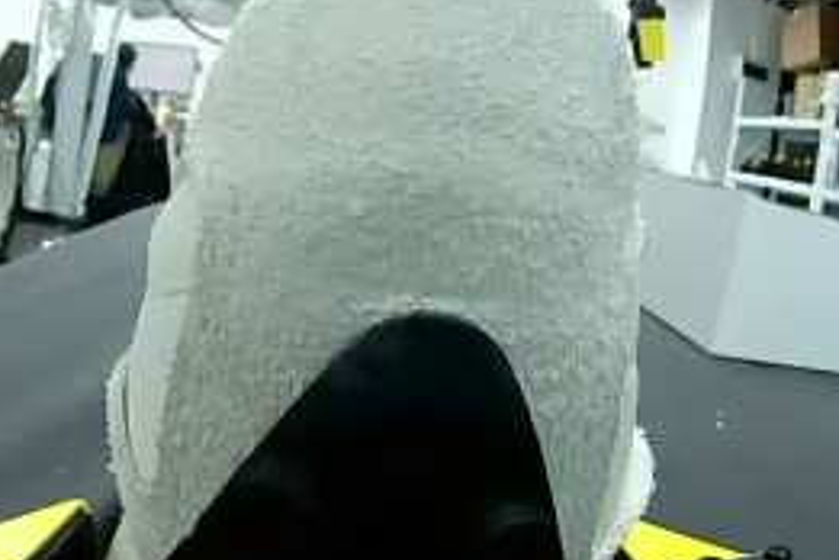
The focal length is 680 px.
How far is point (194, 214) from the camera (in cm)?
7.3
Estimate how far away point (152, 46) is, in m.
4.266
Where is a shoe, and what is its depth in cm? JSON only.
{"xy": [413, 165], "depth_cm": 6.8}
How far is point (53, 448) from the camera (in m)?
0.168
